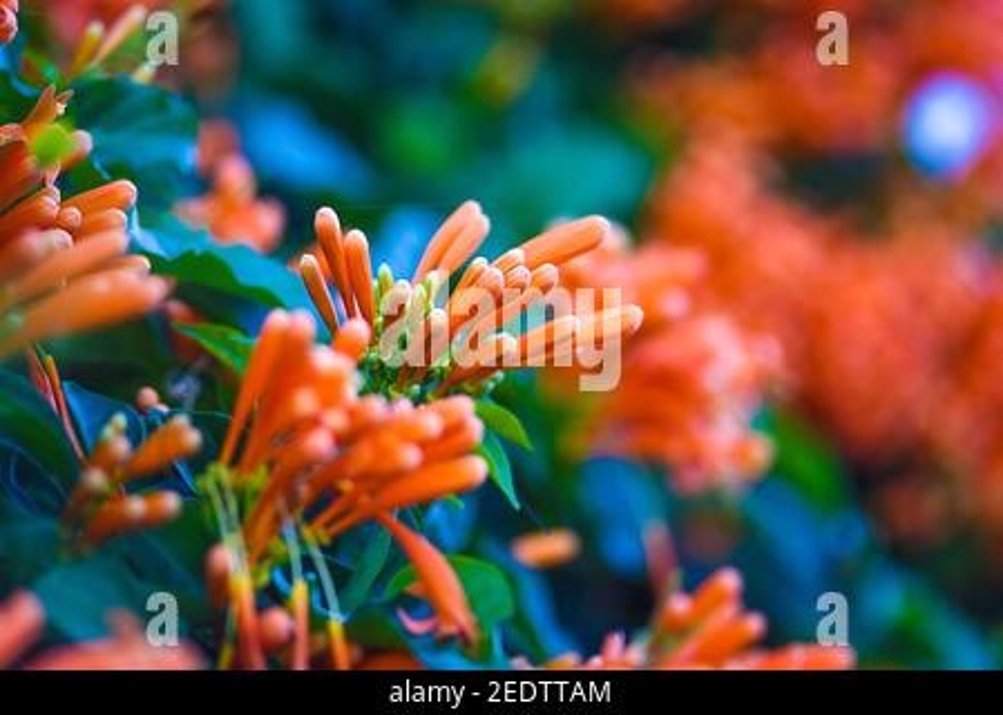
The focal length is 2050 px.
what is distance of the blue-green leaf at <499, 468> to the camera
49.8 centimetres
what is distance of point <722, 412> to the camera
70.2 centimetres
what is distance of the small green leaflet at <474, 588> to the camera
51.2 centimetres
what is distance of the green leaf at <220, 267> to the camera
52.9 centimetres
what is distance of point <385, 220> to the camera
69.5 centimetres
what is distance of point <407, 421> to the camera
45.6 centimetres
